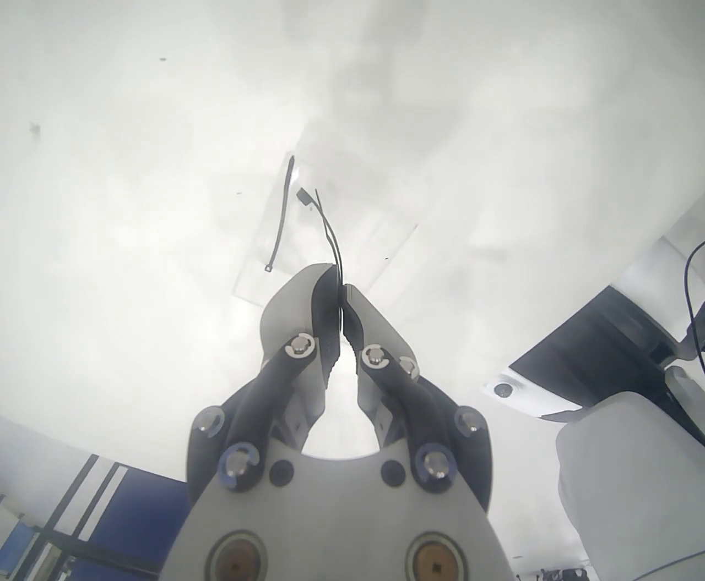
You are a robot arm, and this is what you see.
Question: is the camera less than 20 centimetres away from the point at (131, 362)
a) Yes
b) No
Answer: b

Question: Tell me the distance from the camera to the point at (307, 363).
a) 6 centimetres
b) 20 centimetres
c) 9 centimetres
d) 13 centimetres
Answer: c

Question: Camera-to-point at (509, 355) range?
a) 61 centimetres
b) 38 centimetres
c) 98 centimetres
d) 24 centimetres
Answer: d

Question: Which is at less depth: the point at (104, 168) or the point at (293, 452)?
a) the point at (293, 452)
b) the point at (104, 168)
Answer: a

Question: What depth does the camera see the point at (189, 223) at?
a) 18 centimetres
b) 32 centimetres
c) 55 centimetres
d) 96 centimetres
Answer: a

Question: how far away is the point at (553, 228) from the camera in this shot
a) 8 centimetres
b) 12 centimetres
c) 17 centimetres
Answer: c

Question: Distance from the point at (307, 363) to the point at (509, 355)?
a) 23 centimetres
b) 11 centimetres
Answer: a

Question: Measure how far the point at (293, 452) and the point at (104, 168) are from each other.
a) 35 centimetres
b) 56 centimetres
c) 21 centimetres
d) 13 centimetres
Answer: c

